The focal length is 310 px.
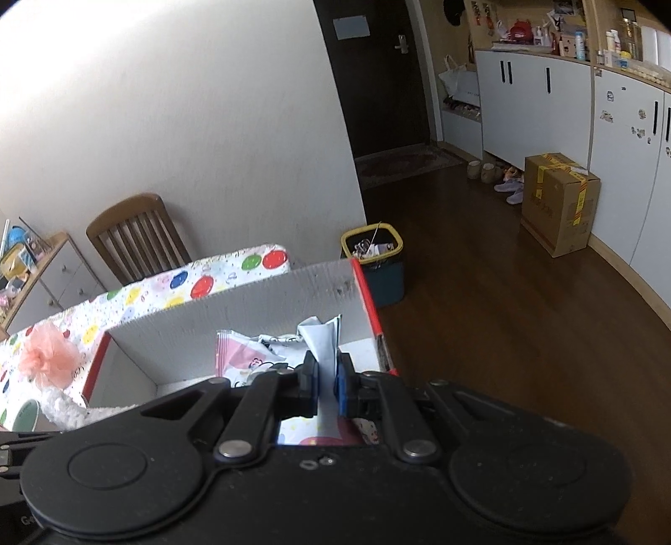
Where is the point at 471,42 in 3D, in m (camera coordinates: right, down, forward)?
(0.932, -1.605, 1.420)

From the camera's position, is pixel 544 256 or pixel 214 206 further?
pixel 544 256

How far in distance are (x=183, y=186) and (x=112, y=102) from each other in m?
0.45

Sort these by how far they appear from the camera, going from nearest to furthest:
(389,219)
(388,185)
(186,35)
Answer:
1. (186,35)
2. (389,219)
3. (388,185)

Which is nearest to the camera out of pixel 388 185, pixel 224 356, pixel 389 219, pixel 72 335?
pixel 224 356

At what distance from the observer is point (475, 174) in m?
1.91

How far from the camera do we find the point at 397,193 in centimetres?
200.8

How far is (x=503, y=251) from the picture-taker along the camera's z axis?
136.2cm

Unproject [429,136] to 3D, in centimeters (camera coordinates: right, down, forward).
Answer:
(91.4, -138.1, 253.4)

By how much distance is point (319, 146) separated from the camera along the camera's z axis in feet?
3.46

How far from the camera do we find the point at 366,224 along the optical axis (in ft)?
4.26

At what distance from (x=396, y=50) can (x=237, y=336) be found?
2.77m

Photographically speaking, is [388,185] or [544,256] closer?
[544,256]

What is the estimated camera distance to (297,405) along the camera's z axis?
104mm

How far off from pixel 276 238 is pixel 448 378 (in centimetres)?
84.7

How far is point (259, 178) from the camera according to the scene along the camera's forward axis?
42.69 inches

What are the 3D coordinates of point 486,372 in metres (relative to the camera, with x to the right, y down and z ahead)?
(0.538, 0.297, 0.948)

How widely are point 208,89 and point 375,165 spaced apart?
1783 millimetres

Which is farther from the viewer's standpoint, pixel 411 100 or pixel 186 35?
pixel 411 100

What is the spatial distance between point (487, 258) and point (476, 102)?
1.37 meters

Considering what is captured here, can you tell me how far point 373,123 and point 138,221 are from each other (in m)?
2.09

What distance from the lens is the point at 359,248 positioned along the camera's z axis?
1.23m

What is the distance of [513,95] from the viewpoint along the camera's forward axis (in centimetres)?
133.0
